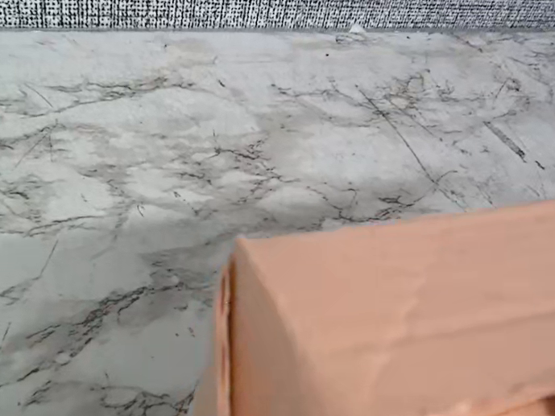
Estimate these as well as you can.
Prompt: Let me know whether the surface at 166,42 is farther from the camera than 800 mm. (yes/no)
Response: no

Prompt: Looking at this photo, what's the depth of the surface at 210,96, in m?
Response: Maybe 0.383 m.

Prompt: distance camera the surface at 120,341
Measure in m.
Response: 0.240 m or so.

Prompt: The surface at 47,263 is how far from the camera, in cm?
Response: 25.5 cm, roughly.

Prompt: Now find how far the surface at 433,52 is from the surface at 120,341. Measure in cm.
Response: approx 40.1 cm

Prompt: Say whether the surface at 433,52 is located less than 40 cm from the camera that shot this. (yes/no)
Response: no

